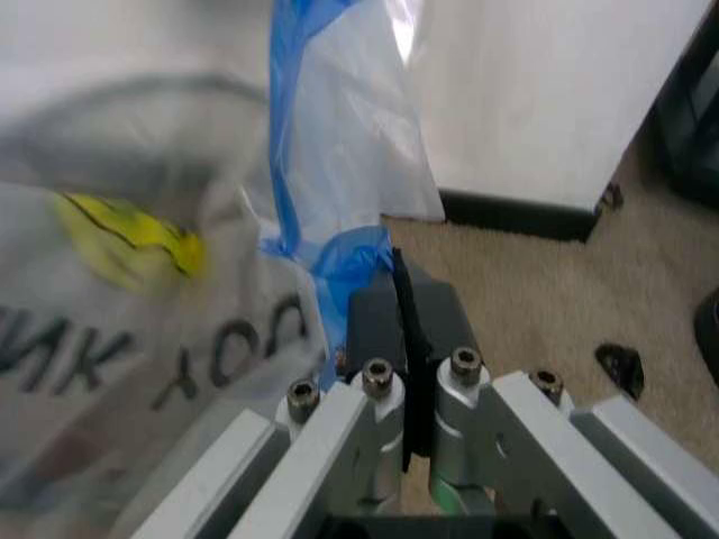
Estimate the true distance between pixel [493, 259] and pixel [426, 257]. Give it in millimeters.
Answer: 110
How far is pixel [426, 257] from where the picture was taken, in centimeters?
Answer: 57.2
